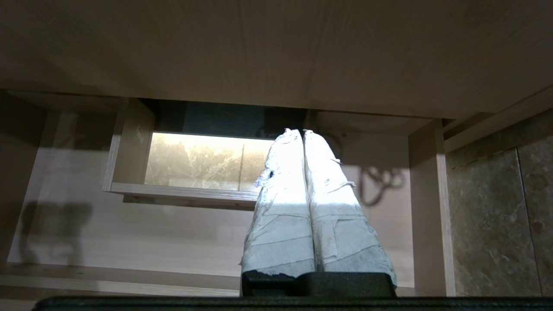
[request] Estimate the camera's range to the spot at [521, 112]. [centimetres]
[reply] Approx. 45.6 centimetres
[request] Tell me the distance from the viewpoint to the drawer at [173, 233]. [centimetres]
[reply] Approx. 61.2 centimetres
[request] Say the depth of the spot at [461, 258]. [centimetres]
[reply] Approx. 63.8 centimetres
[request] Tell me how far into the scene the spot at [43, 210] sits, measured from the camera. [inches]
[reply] Approx. 24.3 inches
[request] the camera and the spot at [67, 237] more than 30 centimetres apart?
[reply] Yes
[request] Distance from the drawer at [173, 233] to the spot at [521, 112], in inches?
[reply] Approx. 27.5 inches
